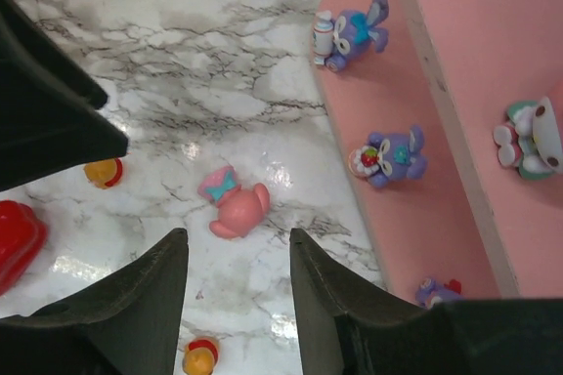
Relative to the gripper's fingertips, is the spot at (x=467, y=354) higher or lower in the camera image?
In the camera image, the spot at (x=467, y=354) appears lower than the gripper's fingertips.
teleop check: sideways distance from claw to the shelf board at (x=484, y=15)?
Laterally, the shelf board at (x=484, y=15) lies away from the gripper tips by 11.5 cm right.
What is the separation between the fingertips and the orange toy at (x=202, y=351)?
Right now, the orange toy at (x=202, y=351) is 21.0 cm from the gripper tips.
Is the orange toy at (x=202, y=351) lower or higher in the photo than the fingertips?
In the photo, the orange toy at (x=202, y=351) appears lower than the fingertips.
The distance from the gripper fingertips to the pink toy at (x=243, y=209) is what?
Measured at the fingertips, my distance to the pink toy at (x=243, y=209) is 18.0 cm.
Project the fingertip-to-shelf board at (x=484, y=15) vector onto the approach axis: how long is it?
Along where the gripper points, the separation between its tips and the shelf board at (x=484, y=15) is 9.5 cm.
